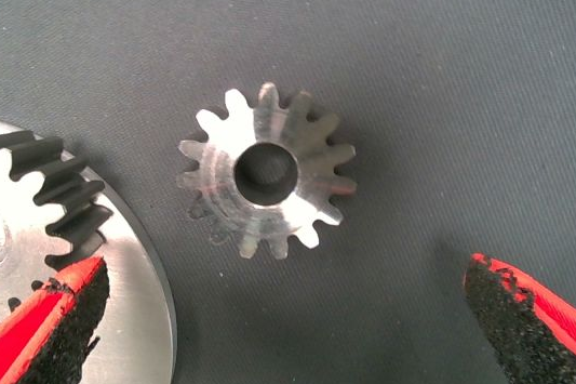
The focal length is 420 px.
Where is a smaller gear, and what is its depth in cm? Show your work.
Position in the image: (251, 210)
Opposite edges: (266, 83), (266, 241)
Size in the image = 241 − 83 = 158 px
True size ≈ 3.8 cm
Distance from the camera = focal length × true size ÷ size in the image = 420 × 3.8 ÷ 158 = 10.1 cm
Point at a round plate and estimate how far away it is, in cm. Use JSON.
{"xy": [129, 369], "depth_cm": 13.1}
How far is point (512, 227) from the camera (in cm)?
12.5
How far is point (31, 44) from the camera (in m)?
0.118
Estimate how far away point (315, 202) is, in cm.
9.9
